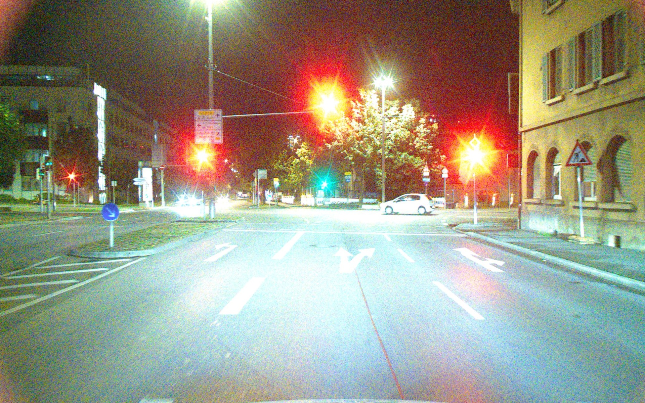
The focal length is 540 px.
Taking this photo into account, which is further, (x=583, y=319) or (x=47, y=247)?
(x=47, y=247)

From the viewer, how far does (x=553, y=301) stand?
8.24m

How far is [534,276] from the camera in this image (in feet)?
35.3

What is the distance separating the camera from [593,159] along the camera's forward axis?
1655cm

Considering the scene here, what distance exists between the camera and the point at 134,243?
15021 mm

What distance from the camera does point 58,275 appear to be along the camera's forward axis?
33.2ft

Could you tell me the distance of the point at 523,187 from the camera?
22165mm

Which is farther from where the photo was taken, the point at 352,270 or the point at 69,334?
the point at 352,270

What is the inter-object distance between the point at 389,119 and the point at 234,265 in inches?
2126

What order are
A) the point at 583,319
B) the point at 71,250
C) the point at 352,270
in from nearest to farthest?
the point at 583,319, the point at 352,270, the point at 71,250

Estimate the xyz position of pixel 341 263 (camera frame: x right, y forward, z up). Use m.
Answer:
(0.32, 12.54, -1.44)

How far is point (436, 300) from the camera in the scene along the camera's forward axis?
815 centimetres

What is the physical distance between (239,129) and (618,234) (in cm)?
2006

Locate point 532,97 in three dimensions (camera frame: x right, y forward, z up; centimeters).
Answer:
(800, 2122, 375)

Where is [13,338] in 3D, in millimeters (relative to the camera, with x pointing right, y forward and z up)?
(-3372, 5824, -1435)

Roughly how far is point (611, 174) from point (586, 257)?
4.05m

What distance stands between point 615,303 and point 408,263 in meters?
5.12

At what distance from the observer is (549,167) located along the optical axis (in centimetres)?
1986

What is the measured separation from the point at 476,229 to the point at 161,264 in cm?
1626

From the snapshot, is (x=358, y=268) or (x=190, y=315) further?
(x=358, y=268)

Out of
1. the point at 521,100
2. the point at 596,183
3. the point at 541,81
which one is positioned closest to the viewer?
the point at 596,183

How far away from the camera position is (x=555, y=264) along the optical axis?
41.4 ft

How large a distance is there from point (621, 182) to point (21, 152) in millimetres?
48872
